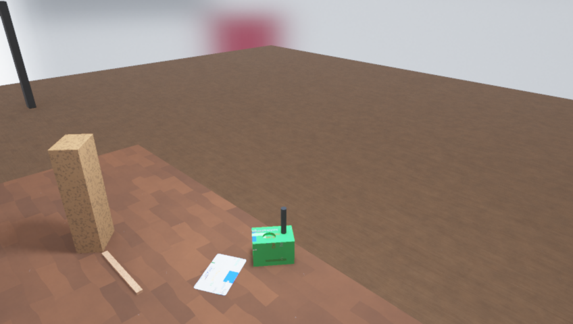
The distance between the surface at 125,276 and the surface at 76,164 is 19.2 centimetres.
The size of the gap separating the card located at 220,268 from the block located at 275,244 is 1.2 centimetres.
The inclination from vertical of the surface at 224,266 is 90 degrees.
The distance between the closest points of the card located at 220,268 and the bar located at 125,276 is 7.6 centimetres.
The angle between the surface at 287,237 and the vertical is 89 degrees.
